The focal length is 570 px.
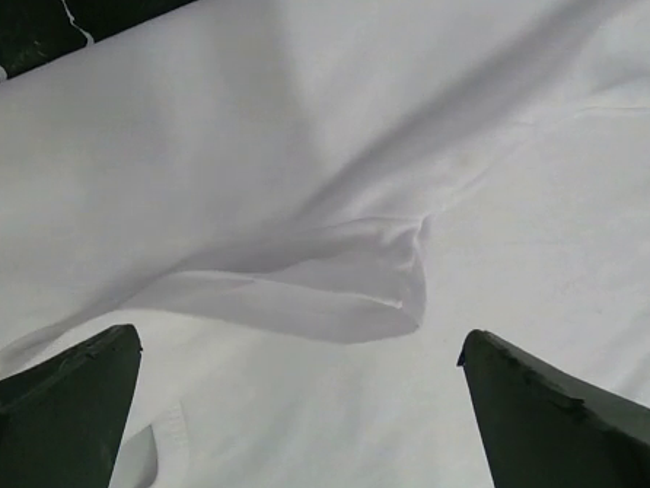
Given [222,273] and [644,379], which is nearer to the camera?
[222,273]

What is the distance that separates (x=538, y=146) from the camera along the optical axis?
23.9 cm

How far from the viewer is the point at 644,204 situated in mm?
267

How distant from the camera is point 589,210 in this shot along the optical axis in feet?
0.852

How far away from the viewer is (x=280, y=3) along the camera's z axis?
19.1 centimetres

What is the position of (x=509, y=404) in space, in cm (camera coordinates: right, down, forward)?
(3.9, 3.4, 12.0)

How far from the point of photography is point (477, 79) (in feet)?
0.723

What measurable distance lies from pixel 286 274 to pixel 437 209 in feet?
0.226

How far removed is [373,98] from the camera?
0.699 ft

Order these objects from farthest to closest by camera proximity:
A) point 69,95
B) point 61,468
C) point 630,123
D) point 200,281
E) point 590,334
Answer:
point 590,334, point 630,123, point 200,281, point 69,95, point 61,468

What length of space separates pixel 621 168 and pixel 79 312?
23.8 cm

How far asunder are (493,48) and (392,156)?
0.054m

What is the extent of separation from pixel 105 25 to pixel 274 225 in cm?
9.1

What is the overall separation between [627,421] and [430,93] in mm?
156

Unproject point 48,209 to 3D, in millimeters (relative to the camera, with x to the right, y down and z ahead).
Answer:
(-98, -12, 198)

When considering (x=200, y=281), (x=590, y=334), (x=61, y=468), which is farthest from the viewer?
(x=590, y=334)

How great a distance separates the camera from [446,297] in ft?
0.853

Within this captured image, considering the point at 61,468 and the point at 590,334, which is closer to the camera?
the point at 61,468

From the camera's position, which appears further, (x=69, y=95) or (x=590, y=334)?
(x=590, y=334)

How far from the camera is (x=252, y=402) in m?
0.257

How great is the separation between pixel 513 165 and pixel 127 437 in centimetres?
20.5

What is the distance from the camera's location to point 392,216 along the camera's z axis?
23.6 cm

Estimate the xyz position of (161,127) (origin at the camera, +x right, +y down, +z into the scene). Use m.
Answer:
(-0.057, -0.040, 0.197)
